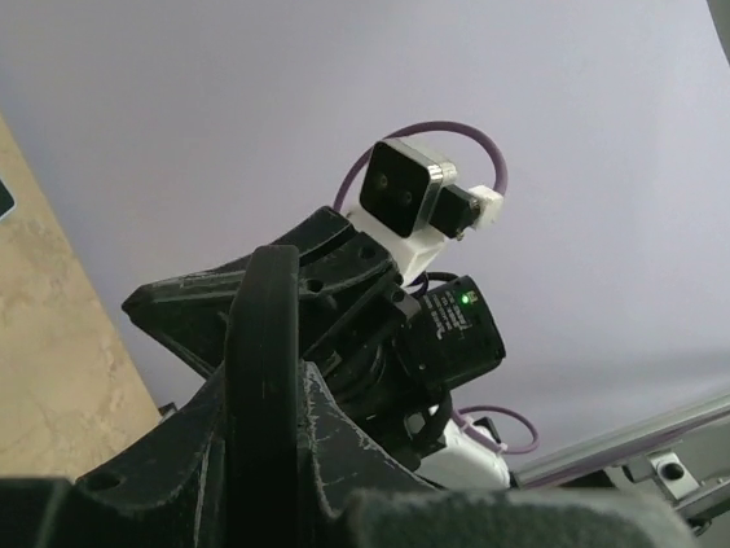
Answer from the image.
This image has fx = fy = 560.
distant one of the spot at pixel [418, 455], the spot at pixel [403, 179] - The spot at pixel [418, 455]
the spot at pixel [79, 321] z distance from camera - 67.1 cm
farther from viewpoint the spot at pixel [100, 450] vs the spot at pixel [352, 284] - The spot at pixel [100, 450]
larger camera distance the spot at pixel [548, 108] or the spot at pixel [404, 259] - The spot at pixel [548, 108]
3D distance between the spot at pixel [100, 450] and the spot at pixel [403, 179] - 51.9 cm
